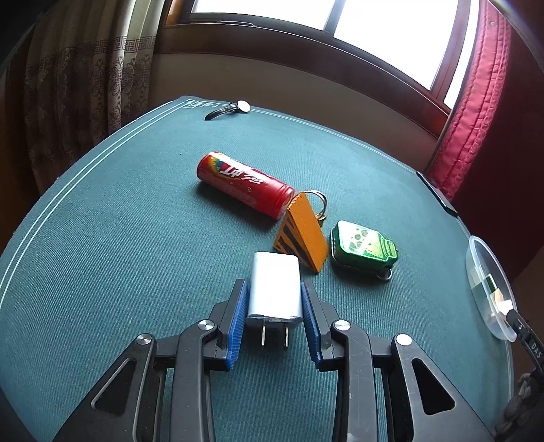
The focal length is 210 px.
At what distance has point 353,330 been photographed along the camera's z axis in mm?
73

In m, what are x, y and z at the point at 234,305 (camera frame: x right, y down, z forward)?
(-0.018, 0.034, 0.091)

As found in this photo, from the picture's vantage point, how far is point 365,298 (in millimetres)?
153

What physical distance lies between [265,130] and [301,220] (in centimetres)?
25.2

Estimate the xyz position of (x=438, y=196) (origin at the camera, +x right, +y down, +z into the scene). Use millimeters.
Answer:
(414, -83, 398)

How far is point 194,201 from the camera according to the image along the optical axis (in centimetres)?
17.8

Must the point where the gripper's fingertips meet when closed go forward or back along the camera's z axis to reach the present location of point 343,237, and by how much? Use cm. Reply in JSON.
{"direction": "forward", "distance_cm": 3.5}

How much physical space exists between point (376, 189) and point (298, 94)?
1.438ft

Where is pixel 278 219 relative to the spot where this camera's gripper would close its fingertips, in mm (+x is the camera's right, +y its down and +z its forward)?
(6, -44, 57)

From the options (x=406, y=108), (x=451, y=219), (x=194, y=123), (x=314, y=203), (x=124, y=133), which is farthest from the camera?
(x=406, y=108)

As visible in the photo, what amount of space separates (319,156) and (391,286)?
0.225 m

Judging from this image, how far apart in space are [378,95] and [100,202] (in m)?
0.735

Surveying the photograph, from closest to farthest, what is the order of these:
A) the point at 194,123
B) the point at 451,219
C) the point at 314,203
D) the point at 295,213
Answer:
the point at 295,213, the point at 314,203, the point at 194,123, the point at 451,219

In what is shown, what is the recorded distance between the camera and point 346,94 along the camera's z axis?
0.519 meters

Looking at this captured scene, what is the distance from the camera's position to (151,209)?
0.158 metres

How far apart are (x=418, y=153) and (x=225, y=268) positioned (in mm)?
797

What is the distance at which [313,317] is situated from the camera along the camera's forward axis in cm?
8.6

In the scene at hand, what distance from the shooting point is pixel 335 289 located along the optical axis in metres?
0.153

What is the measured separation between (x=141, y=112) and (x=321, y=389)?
0.840 meters

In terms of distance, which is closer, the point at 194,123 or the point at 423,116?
the point at 194,123

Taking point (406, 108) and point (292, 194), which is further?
point (406, 108)

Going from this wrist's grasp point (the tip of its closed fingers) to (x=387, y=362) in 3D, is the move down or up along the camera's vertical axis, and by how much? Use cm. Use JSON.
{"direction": "down", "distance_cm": 1.8}

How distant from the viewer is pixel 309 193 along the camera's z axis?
228 mm

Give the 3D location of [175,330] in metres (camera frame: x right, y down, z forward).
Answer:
(-0.057, 0.059, 0.103)

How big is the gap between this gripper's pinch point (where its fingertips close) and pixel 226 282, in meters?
0.031

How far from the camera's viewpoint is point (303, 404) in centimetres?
9.1

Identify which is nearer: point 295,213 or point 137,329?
point 137,329
